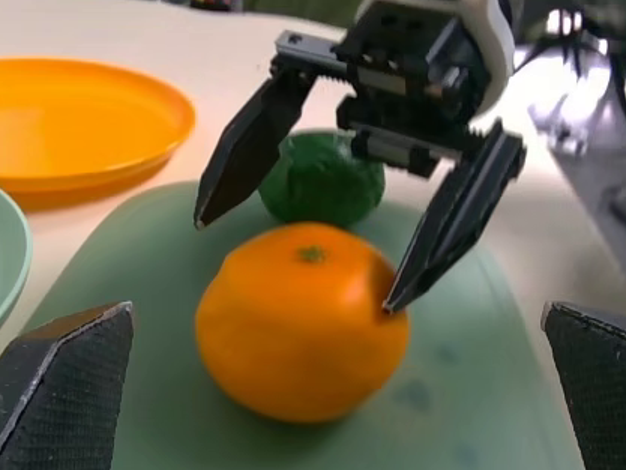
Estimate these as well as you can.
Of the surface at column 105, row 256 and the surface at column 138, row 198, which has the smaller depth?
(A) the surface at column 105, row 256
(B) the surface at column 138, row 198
A

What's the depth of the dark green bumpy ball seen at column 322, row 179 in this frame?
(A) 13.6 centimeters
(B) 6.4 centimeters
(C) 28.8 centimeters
C

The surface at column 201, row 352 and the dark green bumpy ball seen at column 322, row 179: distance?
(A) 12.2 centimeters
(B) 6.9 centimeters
A

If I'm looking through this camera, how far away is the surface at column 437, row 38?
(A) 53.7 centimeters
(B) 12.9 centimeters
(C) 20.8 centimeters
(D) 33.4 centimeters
C

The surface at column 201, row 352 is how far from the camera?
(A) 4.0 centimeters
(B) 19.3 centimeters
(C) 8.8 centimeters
B

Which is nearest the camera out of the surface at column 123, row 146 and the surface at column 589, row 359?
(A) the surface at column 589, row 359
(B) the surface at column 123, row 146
A

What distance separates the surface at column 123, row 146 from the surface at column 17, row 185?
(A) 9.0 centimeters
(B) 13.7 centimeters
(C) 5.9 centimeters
A

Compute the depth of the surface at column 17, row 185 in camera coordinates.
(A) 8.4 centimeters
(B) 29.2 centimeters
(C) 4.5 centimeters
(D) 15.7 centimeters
B

